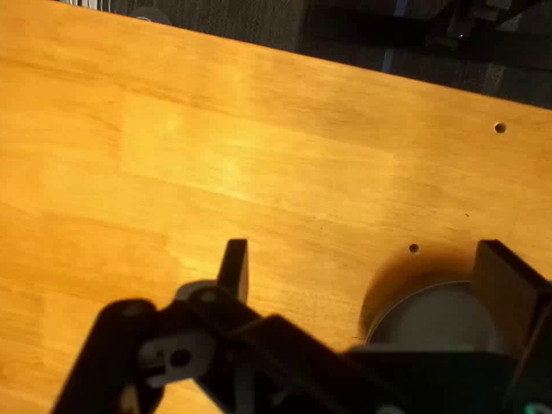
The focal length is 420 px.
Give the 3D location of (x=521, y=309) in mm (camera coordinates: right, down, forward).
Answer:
(75, 31, 128)

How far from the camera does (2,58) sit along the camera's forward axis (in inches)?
16.75

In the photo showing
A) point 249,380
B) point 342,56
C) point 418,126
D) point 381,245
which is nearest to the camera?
point 249,380

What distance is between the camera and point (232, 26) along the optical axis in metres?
1.150

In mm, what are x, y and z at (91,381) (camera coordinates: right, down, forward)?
(-36, 35, 84)

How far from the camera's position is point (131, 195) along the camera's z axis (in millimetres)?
437

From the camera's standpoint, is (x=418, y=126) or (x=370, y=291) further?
(x=370, y=291)

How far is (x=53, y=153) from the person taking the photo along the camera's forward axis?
0.440 meters

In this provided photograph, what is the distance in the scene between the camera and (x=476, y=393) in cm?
8.2

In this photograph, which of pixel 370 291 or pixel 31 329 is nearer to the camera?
pixel 370 291

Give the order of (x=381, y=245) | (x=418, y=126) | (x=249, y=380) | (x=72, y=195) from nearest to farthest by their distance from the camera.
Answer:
(x=249, y=380) → (x=418, y=126) → (x=381, y=245) → (x=72, y=195)

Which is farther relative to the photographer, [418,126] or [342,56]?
[342,56]

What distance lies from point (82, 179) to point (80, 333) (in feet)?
0.589

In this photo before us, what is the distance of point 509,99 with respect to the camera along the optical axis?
42.84 inches

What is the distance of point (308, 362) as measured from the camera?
83 millimetres

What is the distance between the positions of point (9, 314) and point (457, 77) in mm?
1090

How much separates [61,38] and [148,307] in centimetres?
39.7

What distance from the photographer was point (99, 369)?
8.7cm

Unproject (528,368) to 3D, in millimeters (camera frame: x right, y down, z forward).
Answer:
(47, 30, 77)

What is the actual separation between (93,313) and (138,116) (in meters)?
0.227

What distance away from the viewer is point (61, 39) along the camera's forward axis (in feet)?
1.353

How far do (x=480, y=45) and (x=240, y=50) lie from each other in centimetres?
91.8

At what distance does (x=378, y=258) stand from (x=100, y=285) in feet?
0.986
